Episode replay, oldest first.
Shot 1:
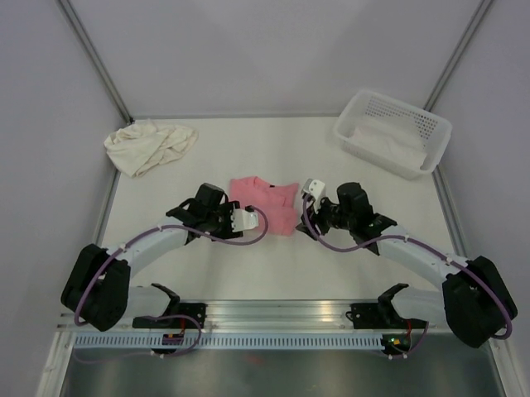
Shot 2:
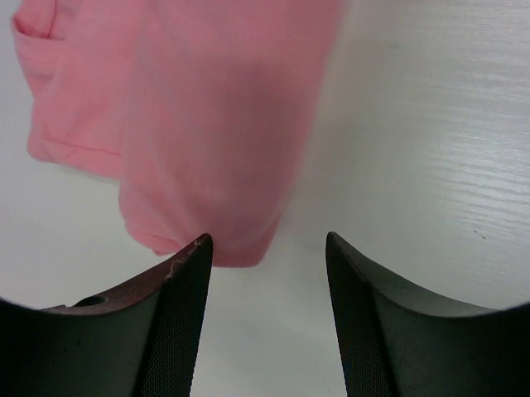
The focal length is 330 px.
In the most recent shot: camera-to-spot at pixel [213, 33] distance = 12.2 cm.
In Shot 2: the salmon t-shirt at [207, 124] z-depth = 13.6 cm.
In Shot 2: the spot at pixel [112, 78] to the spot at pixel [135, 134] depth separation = 3.6 cm.
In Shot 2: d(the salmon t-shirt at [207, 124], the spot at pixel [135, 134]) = 4.3 cm.
